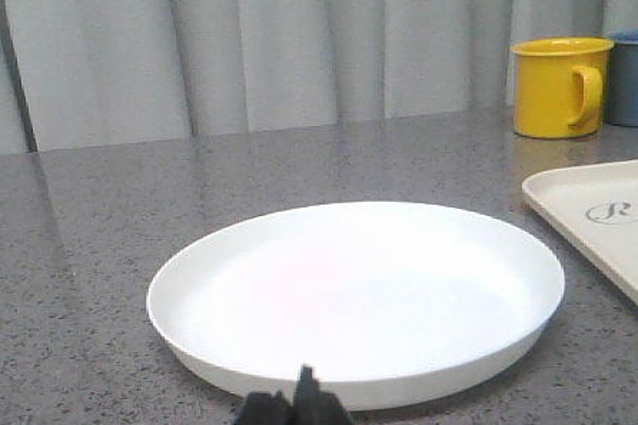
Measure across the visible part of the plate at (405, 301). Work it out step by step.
Actual size ≈ 17.1 cm
Edge pixels: (148, 306), (555, 306)
Size in pixels = 555 − 148 = 407 px
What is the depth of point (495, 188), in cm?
47.9
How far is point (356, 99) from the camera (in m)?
0.707
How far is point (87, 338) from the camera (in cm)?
33.1
